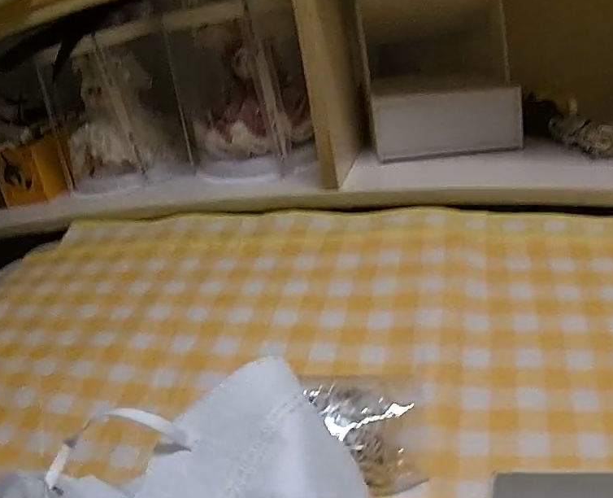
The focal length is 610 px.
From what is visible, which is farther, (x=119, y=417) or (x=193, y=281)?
(x=193, y=281)

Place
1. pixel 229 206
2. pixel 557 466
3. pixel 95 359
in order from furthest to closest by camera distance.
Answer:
pixel 229 206 > pixel 95 359 > pixel 557 466

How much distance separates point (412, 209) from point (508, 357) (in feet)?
0.72

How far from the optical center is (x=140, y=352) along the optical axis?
482 millimetres

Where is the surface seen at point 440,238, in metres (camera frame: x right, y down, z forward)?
(0.122, -0.011, 0.549)

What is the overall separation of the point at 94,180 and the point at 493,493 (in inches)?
26.13

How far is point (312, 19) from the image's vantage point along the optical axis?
1.839 ft

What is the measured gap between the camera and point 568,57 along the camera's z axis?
28.25 inches

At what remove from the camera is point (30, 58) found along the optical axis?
27.67 inches

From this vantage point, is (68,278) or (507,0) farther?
(507,0)

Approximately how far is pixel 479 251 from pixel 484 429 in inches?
7.86

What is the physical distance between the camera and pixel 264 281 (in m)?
0.55

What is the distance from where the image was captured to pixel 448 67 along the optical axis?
73.5 centimetres

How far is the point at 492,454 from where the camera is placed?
0.35m

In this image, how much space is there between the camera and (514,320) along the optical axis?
44.9cm

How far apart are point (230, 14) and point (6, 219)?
43.6 centimetres

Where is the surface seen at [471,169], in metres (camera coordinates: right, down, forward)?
(0.177, -0.090, 0.639)

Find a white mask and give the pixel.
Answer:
(246,453)
